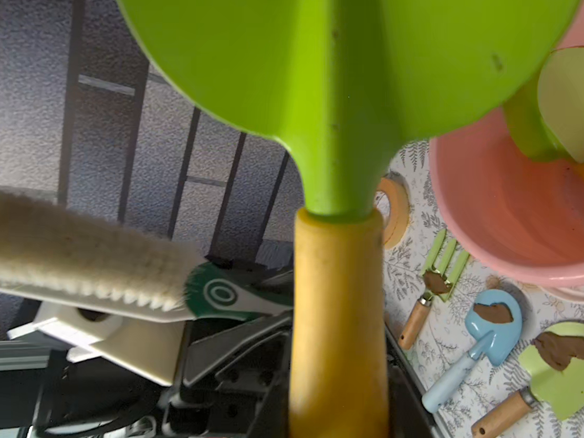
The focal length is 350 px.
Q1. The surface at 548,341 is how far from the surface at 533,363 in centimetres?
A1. 3.3 cm.

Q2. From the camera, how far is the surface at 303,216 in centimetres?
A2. 6.6 cm.

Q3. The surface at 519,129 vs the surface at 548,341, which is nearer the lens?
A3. The surface at 519,129.

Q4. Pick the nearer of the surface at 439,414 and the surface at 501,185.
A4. The surface at 501,185.

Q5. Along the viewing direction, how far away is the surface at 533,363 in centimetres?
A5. 38.2 cm.

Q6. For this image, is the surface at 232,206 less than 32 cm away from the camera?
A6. No.

